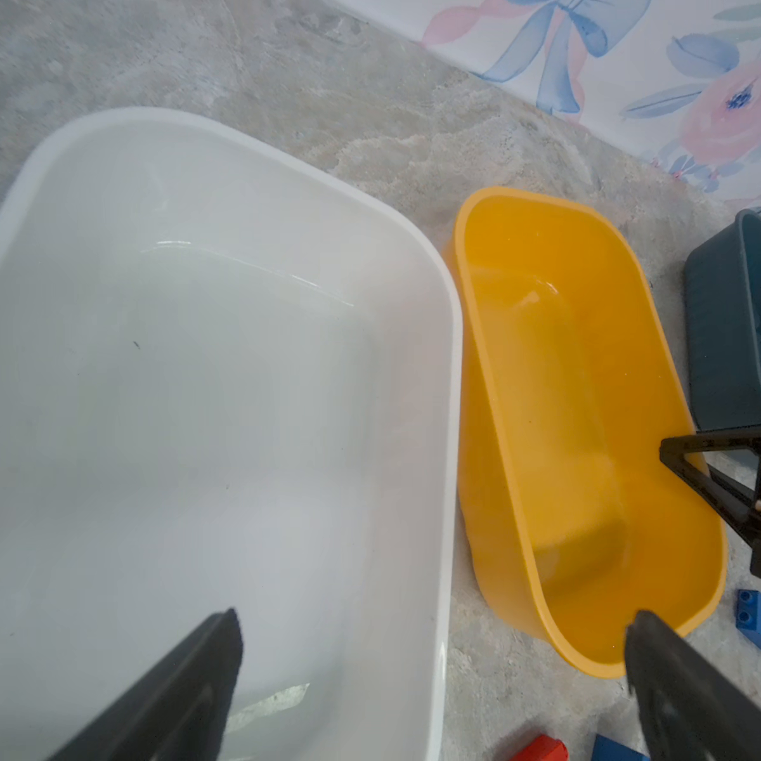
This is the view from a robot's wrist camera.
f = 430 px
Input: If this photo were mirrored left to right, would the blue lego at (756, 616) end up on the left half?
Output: Yes.
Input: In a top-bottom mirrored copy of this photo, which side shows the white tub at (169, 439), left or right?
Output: Left.
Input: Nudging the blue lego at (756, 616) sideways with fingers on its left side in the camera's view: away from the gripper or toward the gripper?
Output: Away from the gripper.
